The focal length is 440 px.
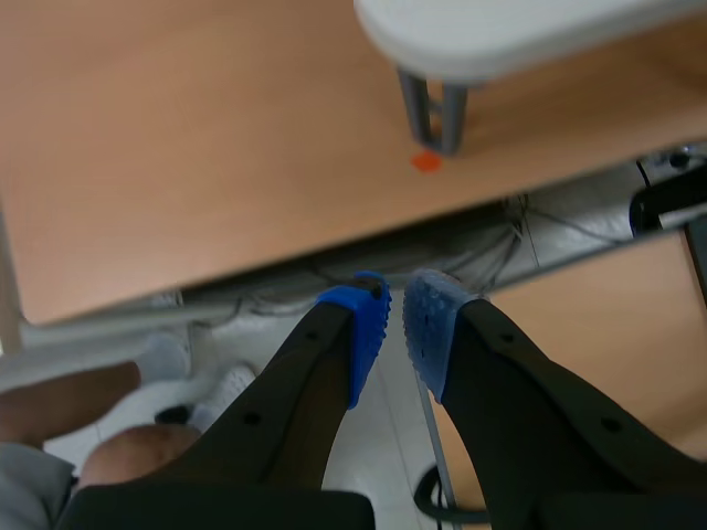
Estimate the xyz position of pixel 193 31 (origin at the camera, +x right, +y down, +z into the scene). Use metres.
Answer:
(-0.161, -0.239, 0.424)

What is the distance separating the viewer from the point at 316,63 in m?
0.40

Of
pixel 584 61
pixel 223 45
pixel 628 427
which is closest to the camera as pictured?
pixel 628 427

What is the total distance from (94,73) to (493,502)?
1.723 ft

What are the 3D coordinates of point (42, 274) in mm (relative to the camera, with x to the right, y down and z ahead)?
(-337, 1, 461)

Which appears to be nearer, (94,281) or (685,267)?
(685,267)

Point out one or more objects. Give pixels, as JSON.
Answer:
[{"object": "table leg", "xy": [435, 110]}]

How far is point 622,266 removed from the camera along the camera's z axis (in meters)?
0.36

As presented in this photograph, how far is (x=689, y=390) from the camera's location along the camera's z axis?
0.36 metres

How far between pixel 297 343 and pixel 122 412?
1325mm

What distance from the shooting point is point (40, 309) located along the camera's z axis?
46.3 cm

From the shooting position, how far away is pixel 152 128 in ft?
1.42

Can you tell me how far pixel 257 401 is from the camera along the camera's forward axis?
89 millimetres

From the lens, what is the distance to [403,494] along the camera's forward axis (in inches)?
42.28

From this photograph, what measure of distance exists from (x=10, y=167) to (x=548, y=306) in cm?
56.7

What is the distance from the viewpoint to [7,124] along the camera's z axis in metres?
0.47

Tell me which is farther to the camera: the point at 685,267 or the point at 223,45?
the point at 223,45

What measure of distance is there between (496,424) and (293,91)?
37.6 cm
